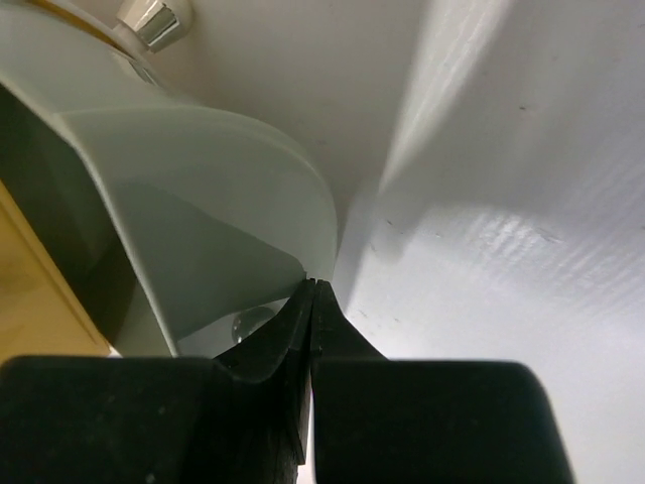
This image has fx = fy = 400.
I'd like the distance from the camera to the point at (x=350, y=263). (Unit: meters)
0.194

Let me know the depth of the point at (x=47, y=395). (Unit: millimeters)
32

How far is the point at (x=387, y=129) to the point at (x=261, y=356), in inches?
3.6

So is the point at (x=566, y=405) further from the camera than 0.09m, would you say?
yep

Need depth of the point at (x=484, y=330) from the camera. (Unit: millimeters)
157

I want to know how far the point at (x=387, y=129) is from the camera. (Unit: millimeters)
136

